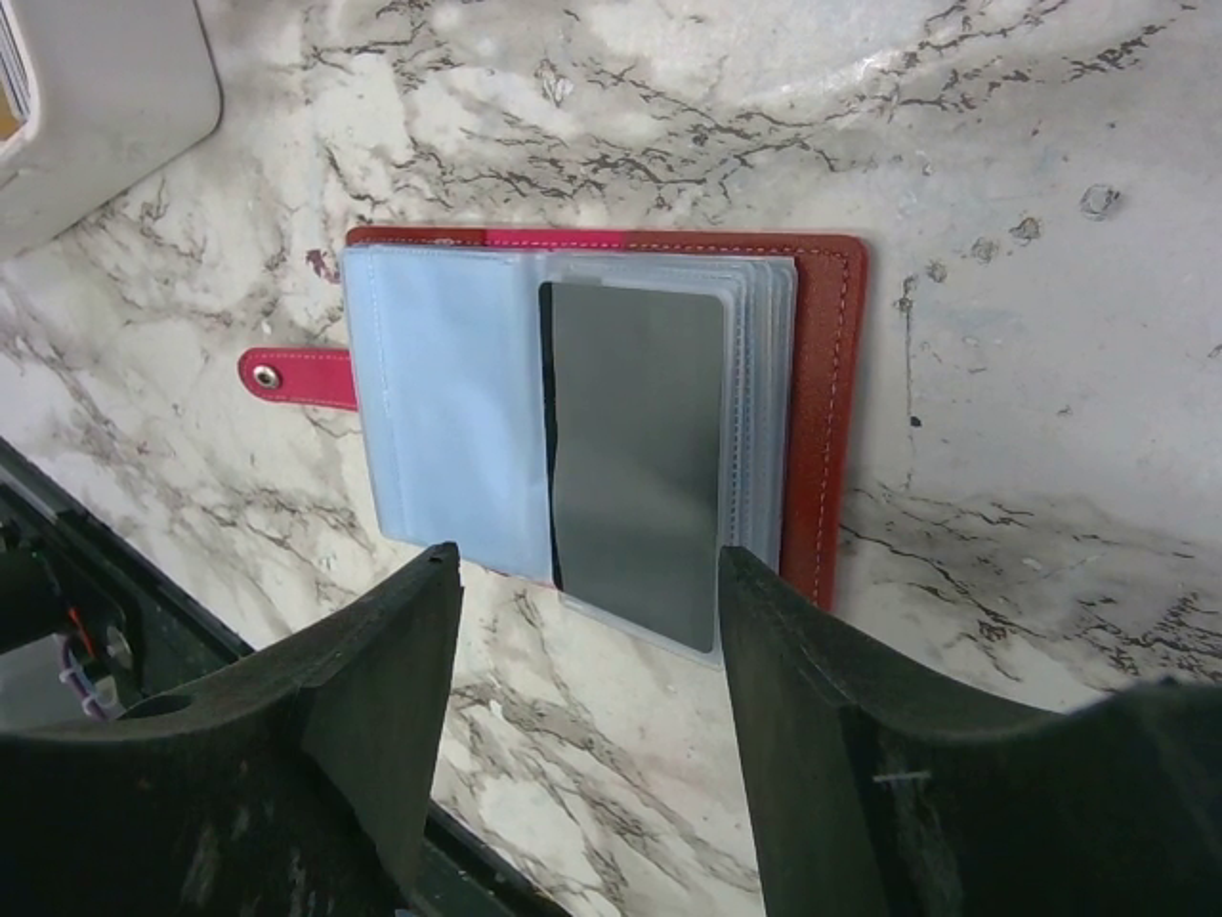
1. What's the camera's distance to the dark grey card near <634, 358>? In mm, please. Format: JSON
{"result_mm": 171}
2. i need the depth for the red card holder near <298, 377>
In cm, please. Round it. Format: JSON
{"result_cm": 26}
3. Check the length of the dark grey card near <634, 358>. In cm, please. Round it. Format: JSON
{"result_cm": 8}
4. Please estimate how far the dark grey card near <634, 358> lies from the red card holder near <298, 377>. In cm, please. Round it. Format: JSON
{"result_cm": 15}
